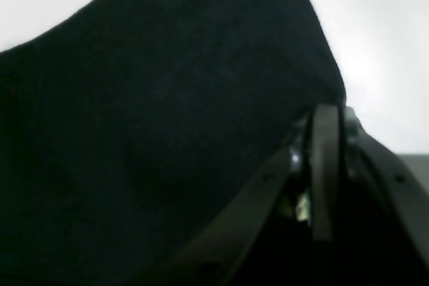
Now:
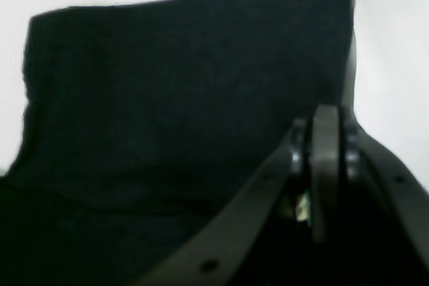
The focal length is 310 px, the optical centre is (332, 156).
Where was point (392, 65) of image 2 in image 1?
[419, 90]
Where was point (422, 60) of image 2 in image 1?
out of view
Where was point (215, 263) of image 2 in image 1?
on the gripper
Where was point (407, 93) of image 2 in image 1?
out of view
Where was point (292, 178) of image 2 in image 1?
on the gripper
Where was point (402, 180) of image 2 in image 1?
on the gripper
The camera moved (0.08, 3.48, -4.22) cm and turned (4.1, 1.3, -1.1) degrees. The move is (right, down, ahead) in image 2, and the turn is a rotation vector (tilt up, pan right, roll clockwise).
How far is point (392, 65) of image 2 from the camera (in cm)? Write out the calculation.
In image 1: (419, 90)
Lens distortion: small
Without the rotation = (419, 90) rotated by (-4.1, -1.3, 1.1) degrees = (411, 115)
Parallax in y = 115 − 65 = 50 px
Pixels from centre = 115 − 156 = -41 px
Depth = (focal length × move down − pixels from centre × move ahead) ÷ parallax = (310 × 3.48 − (-41) × (-4.22)) ÷ 50 = (1078.8 − 173.02) ÷ 50 = 905.78 ÷ 50 = 18.1 cm
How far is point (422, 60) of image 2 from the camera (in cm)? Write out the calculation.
In image 1: out of view, so can't triangulate
Estimated depth ≈ 17.6 cm
